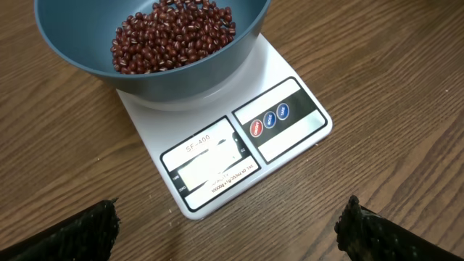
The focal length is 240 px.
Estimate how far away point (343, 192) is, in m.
0.201
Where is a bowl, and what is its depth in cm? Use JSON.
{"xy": [77, 24], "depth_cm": 18.9}
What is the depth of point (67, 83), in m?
0.258
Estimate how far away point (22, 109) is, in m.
0.248
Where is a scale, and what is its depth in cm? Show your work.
Pixel: (221, 136)
Opposite edges: (152, 159), (298, 76)
Size in pixels = sqrt((298 - 152)^2 + (159 - 76)^2) = 168 px
Real size: about 15.1 cm
Distance from the camera = focal length * real size / size in pixels = 240 * 15.1 / 168 = 21.6 cm
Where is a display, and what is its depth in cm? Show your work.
Pixel: (210, 162)
Opposite edges: (174, 185), (243, 141)
Size in pixels = sqrt((243 - 174)^2 + (185 - 141)^2) = 82 px
Real size: about 6.8 cm
Distance from the camera = focal length * real size / size in pixels = 240 * 6.8 / 82 = 19.9 cm
